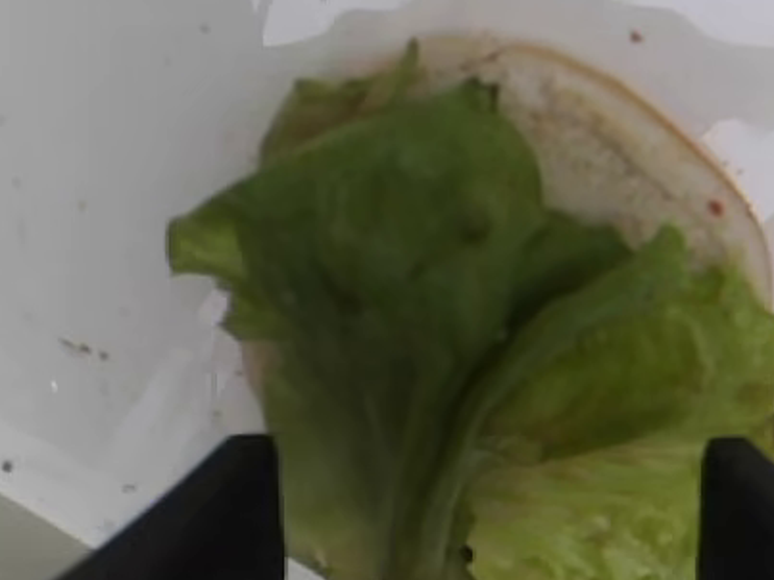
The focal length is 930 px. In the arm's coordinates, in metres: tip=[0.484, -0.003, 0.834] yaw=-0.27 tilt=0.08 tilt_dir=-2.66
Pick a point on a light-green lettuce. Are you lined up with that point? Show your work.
Light-green lettuce: at (488, 398)
Going straight down, the gripper lands at: (497, 433)
Offset right in the picture ≈ -0.001 m
Offset up in the picture ≈ 0.007 m
Picture right, in the arm's axes = (cos(yaw), sin(yaw)) = (cos(-0.27), sin(-0.27)) = (0.964, -0.267)
Picture up, in the arm's axes = (-sin(yaw), cos(yaw)) = (0.267, 0.964)
Move = offset right · picture right + offset up · picture up = -0.001 · (0.964, -0.267) + 0.007 · (0.267, 0.964) = (0.001, 0.007) m
Target = tip + move = (0.484, -0.003) + (0.001, 0.007) = (0.485, 0.004) m
Length of the move = √(0.001² + 0.007²) = 0.007 m
Lined up (within 0.02 m)? 0.007 < 0.02, so yes
